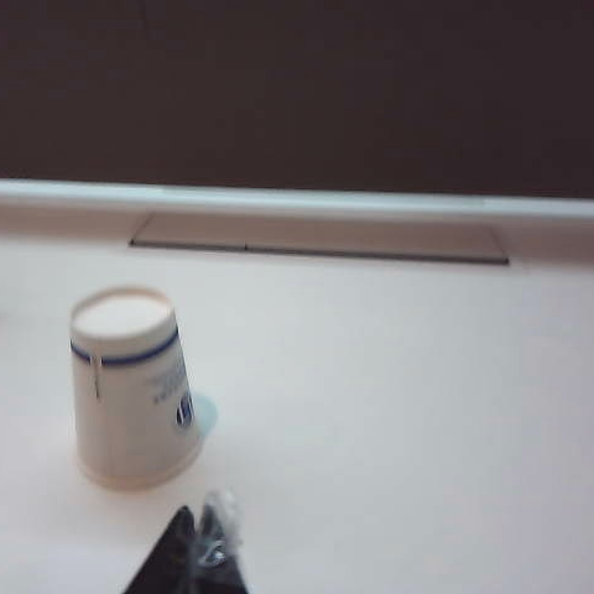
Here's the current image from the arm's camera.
The axial distance from the jaws to the cup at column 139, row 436 is 148 mm.
In this image, the cup sits on the gripper's left.
